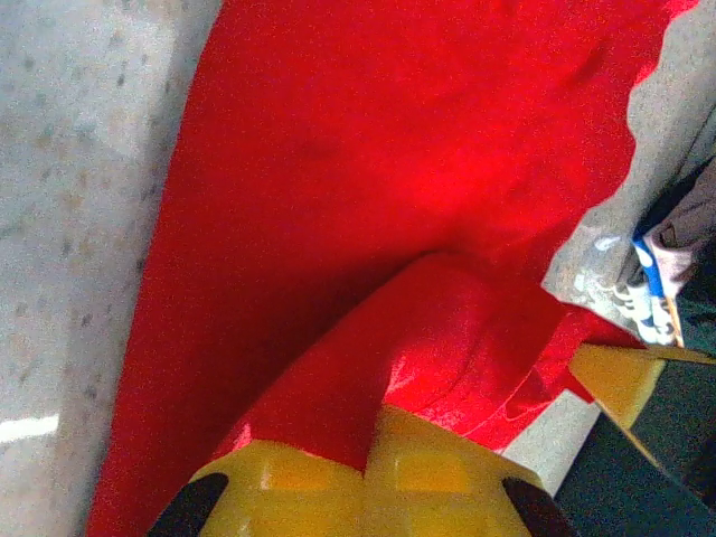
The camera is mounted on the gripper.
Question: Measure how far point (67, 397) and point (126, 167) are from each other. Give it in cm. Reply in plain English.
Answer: The actual distance between point (67, 397) and point (126, 167) is close to 6.2 cm.

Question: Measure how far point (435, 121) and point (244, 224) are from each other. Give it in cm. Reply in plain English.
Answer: The actual distance between point (435, 121) and point (244, 224) is close to 7.3 cm.

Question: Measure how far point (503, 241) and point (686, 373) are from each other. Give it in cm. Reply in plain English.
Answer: The actual distance between point (503, 241) and point (686, 373) is close to 10.0 cm.

